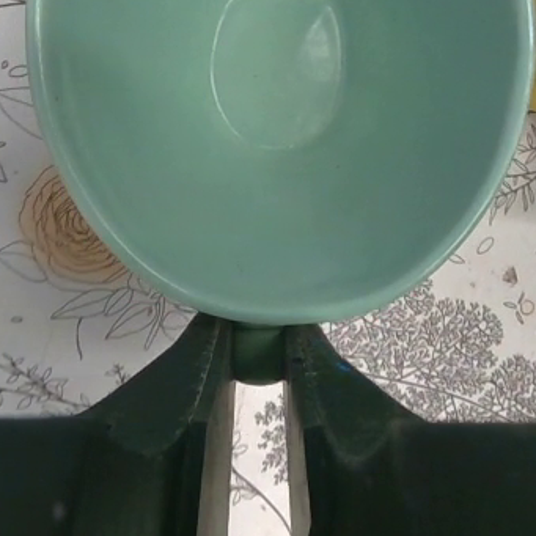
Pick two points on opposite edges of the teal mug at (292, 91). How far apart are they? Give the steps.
Physical size ≈ 8.5 cm
Edge pixels: (33, 91), (528, 91)
Size in the image = 528 − 33 = 495 px
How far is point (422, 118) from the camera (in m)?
0.131
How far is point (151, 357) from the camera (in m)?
0.195
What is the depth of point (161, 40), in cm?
13.3
